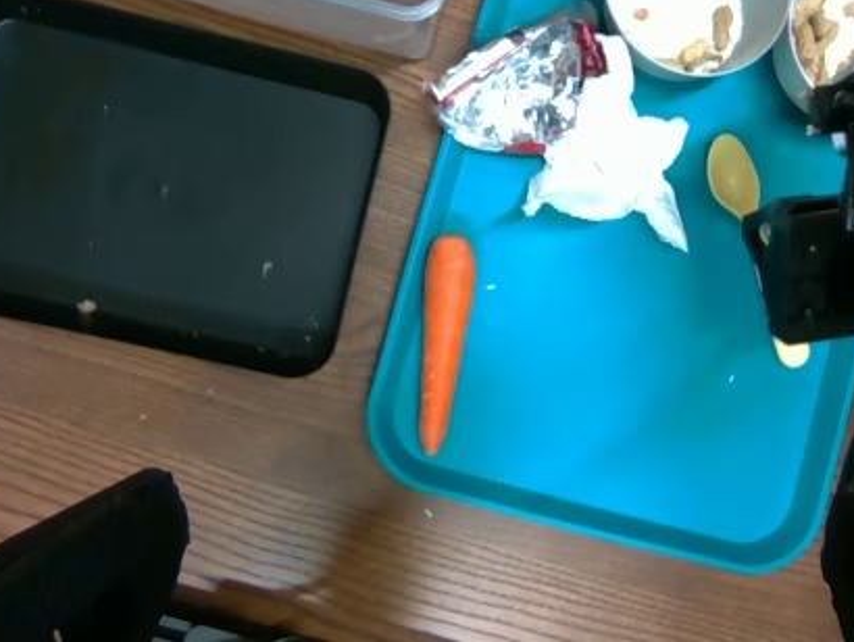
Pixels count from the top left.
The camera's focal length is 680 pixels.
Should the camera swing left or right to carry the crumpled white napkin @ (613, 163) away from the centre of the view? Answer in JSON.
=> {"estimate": "left"}
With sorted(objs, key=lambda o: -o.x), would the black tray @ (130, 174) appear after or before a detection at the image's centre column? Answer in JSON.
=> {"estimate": "after"}
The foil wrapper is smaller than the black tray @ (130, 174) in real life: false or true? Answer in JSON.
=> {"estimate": "true"}
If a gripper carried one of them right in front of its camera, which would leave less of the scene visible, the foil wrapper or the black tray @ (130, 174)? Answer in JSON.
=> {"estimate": "the black tray"}
